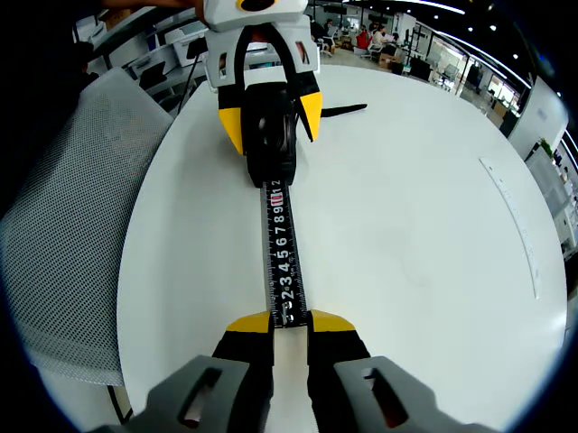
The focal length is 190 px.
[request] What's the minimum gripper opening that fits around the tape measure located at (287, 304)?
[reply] 2 centimetres
